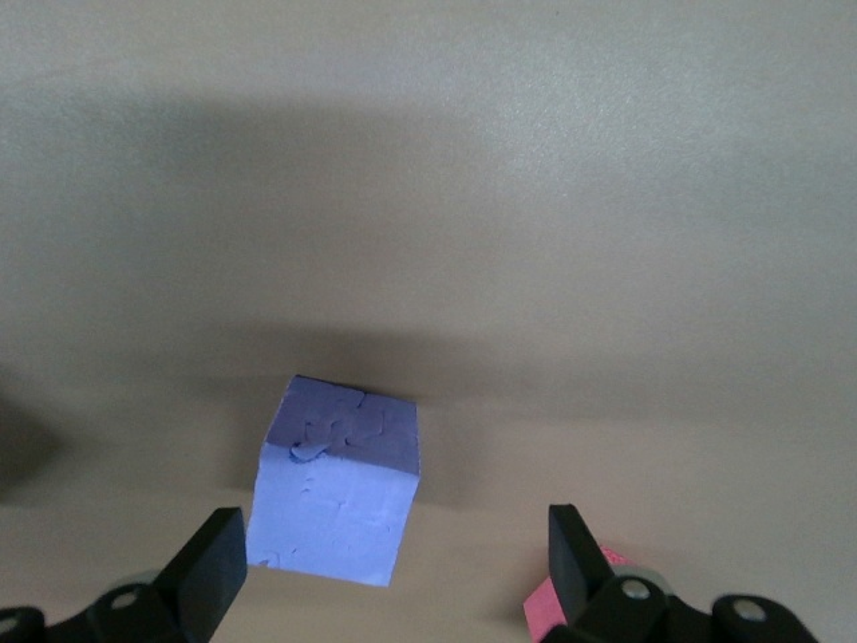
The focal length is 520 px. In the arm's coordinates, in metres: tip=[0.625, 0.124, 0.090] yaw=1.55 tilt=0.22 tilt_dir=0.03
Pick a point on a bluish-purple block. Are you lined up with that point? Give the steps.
Bluish-purple block: at (338, 478)
Going straight down, the gripper lands at: (404, 383)
Offset right in the image ≈ -0.025 m
Offset up in the image ≈ -0.013 m
Image right, in the arm's axes = (cos(yaw), sin(yaw)) = (cos(1.55), sin(1.55)) = (0.021, 1.000)
Image up, in the arm's axes = (-sin(yaw), cos(yaw)) = (-1.000, 0.021)
Move = offset right · image right + offset up · image up = -0.025 · (0.021, 1.000) + (-0.013) · (-1.000, 0.021) = (0.012, -0.025) m
Goal = tip + move = (0.625, 0.124) + (0.012, -0.025) = (0.637, 0.099) m
Distance to move = √(0.012² + (-0.025)²) = 0.028 m
Lined up (within 0.02 m)? 0.028 ≥ 0.02, so no
